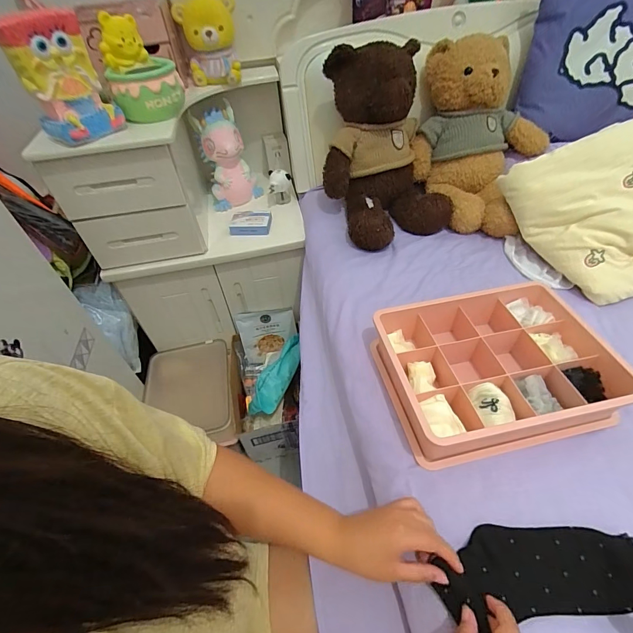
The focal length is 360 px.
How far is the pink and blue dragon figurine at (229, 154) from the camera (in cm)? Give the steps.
Edge pixels: (205, 110), (240, 206)
Actual size: about 27.3 cm
Apparent size = sqrt((240 - 205)^2 + (206 - 110)^2) = 102 px
Depth = focal length * actual size / apparent size = 360 * 27.3 / 102 = 96.4 cm
